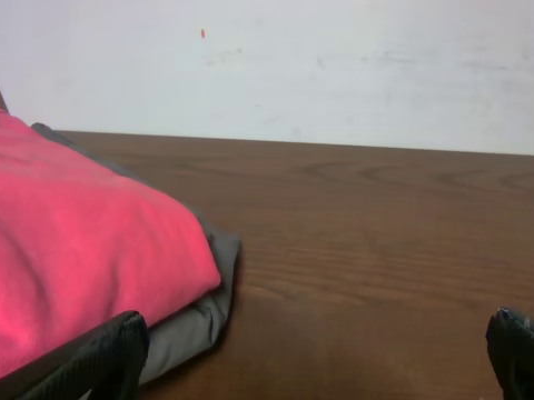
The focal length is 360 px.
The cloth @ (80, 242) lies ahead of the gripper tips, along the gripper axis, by 9 cm.
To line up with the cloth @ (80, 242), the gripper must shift left.
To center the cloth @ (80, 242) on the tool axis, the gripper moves 13 cm left and 3 cm down.
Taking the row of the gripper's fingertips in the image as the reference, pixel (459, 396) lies below it.
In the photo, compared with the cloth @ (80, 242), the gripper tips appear lower.
